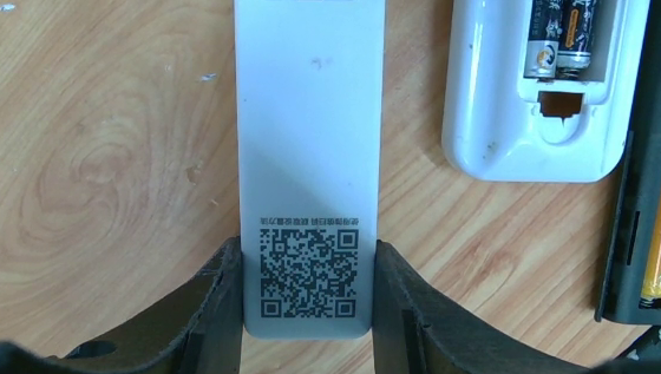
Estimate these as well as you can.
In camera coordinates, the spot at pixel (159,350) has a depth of 72 millimetres.
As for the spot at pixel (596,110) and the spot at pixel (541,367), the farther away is the spot at pixel (596,110).
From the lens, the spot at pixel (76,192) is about 142 millimetres away.
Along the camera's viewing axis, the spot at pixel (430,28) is 142 millimetres out.
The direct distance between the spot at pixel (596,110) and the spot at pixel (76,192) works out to 142 millimetres.
